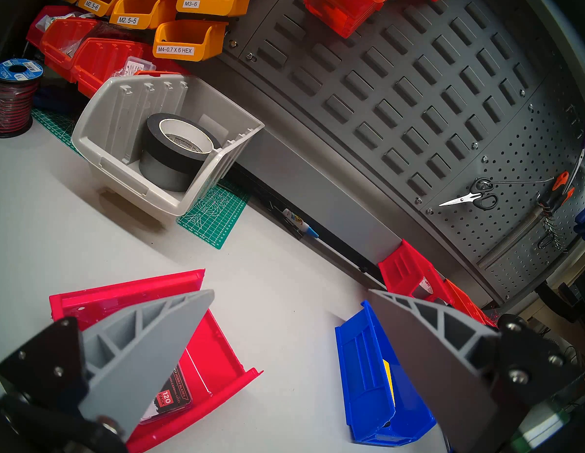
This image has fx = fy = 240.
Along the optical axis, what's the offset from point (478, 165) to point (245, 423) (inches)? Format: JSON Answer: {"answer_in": -8.9}
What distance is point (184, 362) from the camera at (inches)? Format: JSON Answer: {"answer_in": 8.3}
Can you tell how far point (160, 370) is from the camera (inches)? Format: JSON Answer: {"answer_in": 2.8}
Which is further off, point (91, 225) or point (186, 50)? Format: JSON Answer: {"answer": "point (186, 50)"}
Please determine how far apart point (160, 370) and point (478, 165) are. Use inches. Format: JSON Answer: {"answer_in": 22.7}
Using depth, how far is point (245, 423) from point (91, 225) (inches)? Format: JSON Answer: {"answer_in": 10.8}
